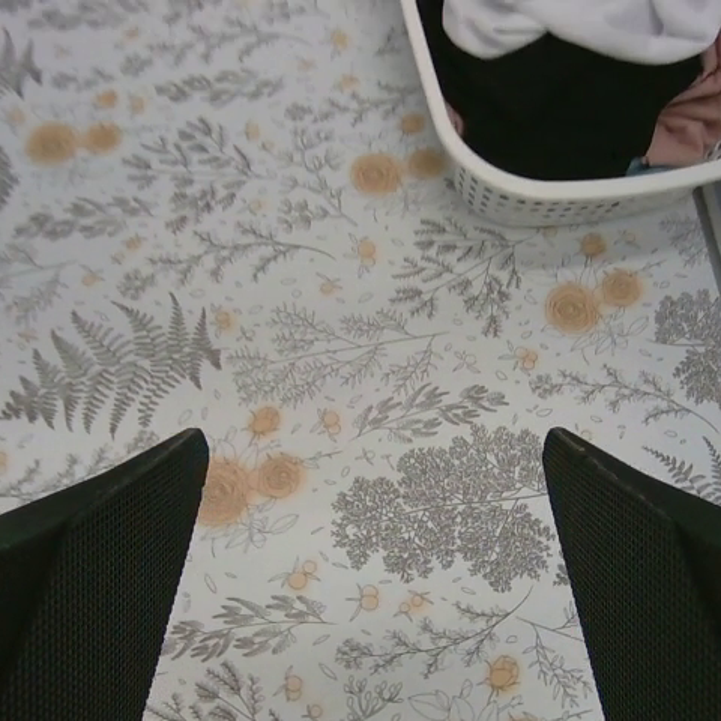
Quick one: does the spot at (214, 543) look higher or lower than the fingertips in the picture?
lower

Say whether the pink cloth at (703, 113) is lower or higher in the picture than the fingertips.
higher

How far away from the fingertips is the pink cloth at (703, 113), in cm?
40.9

